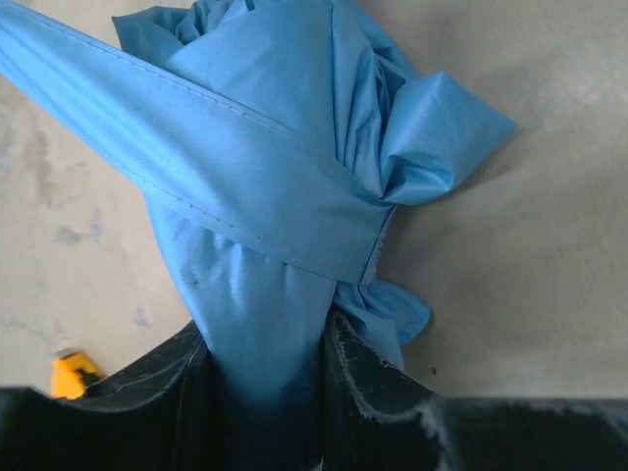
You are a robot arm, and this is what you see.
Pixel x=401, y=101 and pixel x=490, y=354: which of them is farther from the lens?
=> The farther one is pixel x=490, y=354.
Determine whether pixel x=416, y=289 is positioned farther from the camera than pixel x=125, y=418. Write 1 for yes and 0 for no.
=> 1
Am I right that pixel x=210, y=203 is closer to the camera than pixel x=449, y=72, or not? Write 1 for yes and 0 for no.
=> 1
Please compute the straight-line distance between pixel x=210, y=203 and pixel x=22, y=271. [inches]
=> Approximately 14.2 inches.
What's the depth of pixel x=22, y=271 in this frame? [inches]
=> I'd estimate 14.6 inches.
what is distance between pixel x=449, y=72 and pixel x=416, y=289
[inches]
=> Around 3.2 inches, point to point.
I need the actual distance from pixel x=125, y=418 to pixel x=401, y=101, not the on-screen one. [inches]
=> Just about 4.5 inches.
